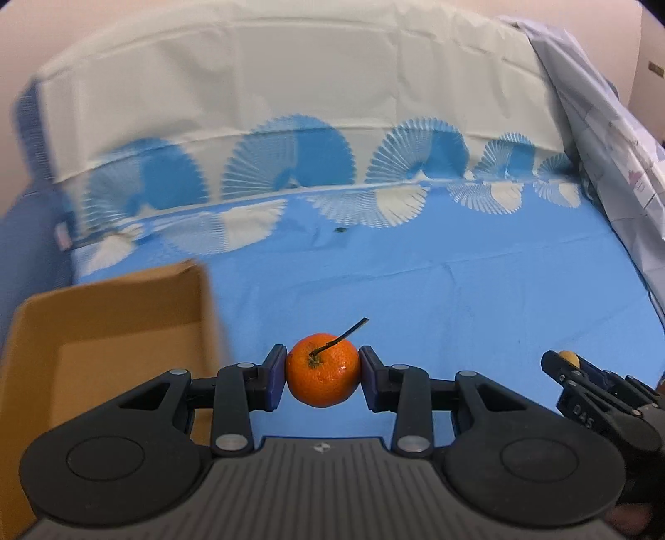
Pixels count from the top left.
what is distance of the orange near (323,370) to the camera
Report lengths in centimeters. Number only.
12.6
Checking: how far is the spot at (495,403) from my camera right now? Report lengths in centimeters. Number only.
7.9
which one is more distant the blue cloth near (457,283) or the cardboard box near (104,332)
blue cloth
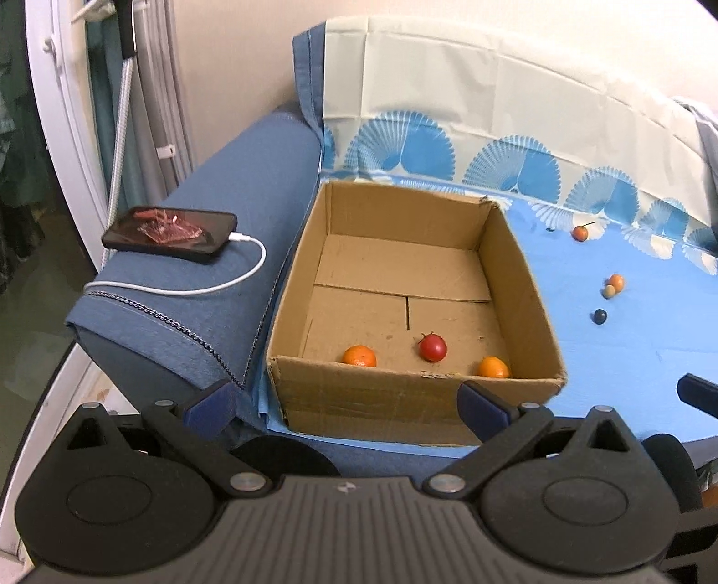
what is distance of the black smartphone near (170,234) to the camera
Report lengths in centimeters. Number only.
32.4
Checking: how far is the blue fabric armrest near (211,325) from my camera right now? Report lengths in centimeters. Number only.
29.7
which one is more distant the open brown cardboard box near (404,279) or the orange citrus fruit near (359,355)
open brown cardboard box
